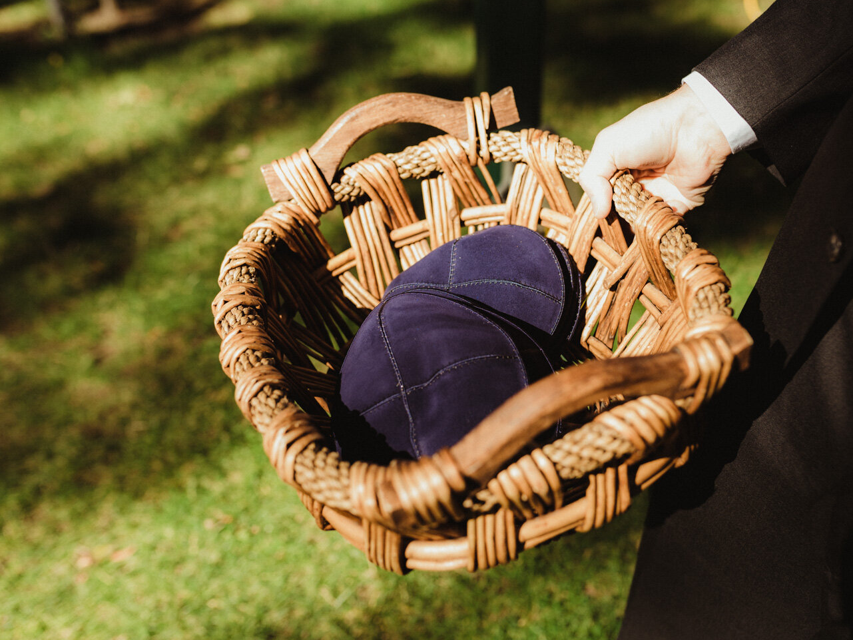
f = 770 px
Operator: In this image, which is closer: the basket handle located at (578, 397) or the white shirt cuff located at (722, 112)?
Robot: Pretty sure it's the basket handle.
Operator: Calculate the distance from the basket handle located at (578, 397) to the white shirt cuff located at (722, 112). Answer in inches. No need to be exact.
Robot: About 13 in apart.
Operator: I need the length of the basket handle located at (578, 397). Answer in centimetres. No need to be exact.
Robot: around 20 cm
